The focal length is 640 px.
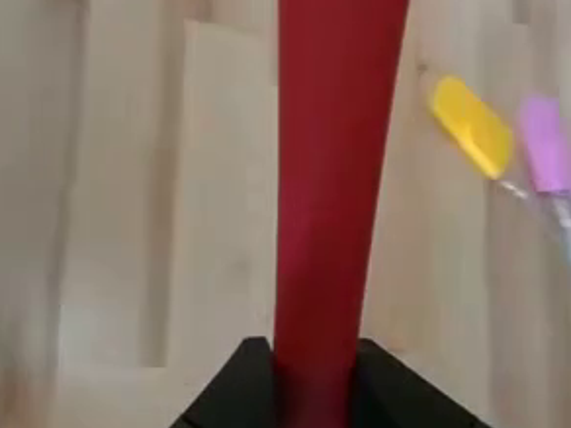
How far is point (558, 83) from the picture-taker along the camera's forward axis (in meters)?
0.409

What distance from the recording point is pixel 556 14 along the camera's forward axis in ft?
1.382

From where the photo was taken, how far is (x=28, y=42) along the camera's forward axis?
0.251 metres

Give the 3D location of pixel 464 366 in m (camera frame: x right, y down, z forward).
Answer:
(0.091, 0.079, 0.325)

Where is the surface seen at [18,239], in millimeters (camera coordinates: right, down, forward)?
(-101, 10, 234)

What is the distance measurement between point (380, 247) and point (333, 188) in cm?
23.8

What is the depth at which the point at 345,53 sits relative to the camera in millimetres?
75

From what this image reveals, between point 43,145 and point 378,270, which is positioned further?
point 378,270

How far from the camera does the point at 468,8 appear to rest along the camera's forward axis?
0.382 metres

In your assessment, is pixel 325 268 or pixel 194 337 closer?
pixel 325 268

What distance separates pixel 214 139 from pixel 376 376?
20.7 centimetres

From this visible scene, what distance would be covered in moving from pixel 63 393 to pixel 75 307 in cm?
3.3

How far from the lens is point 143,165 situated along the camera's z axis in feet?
0.866

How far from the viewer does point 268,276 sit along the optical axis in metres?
0.281

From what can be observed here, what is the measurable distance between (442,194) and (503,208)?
0.143 feet

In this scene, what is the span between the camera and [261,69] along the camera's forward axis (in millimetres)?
303

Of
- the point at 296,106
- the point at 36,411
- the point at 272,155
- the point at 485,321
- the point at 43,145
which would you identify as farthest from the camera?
the point at 485,321

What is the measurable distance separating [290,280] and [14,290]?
0.175 meters

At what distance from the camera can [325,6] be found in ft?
0.240

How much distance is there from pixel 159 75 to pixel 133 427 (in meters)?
0.148

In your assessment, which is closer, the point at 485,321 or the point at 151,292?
the point at 151,292

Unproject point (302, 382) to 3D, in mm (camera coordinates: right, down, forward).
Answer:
(2, 25, 92)

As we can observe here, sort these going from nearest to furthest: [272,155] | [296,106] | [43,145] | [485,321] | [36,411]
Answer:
[296,106] < [36,411] < [43,145] < [272,155] < [485,321]
